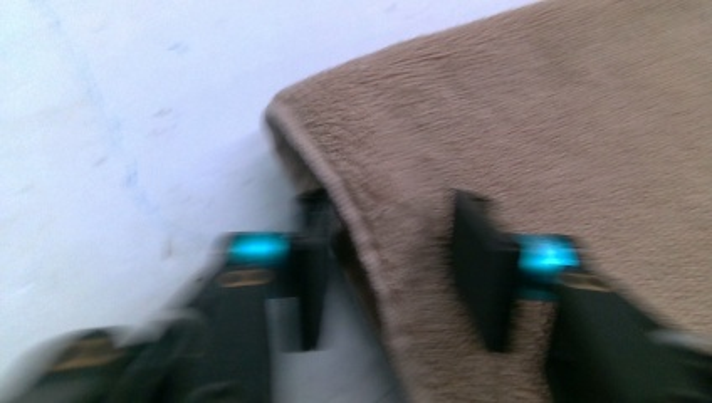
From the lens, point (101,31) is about 149 millimetres away.
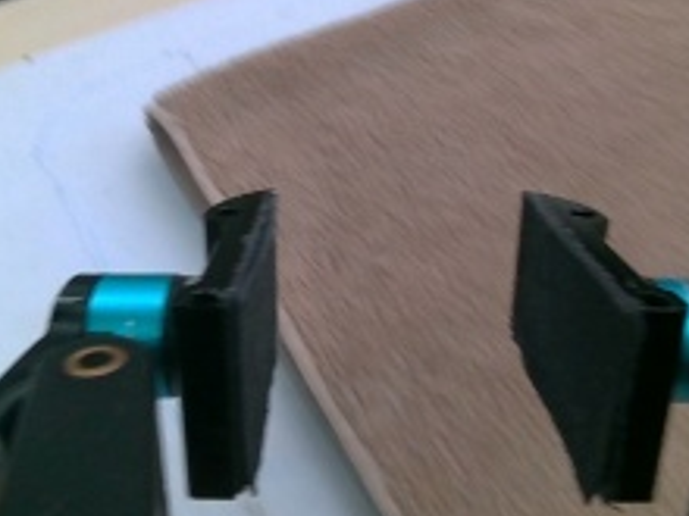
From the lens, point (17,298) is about 212 millimetres away.
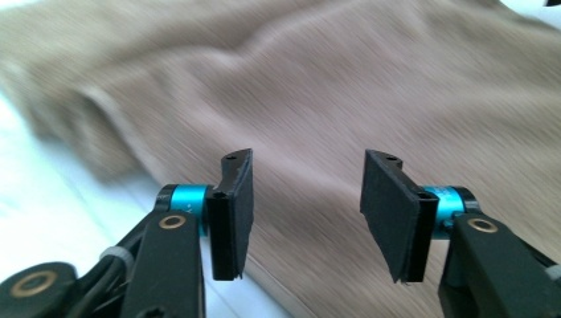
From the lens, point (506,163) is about 182 millimetres away.
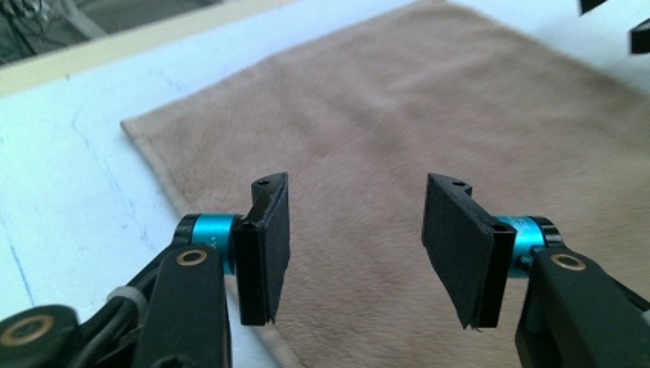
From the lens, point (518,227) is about 78 millimetres away.
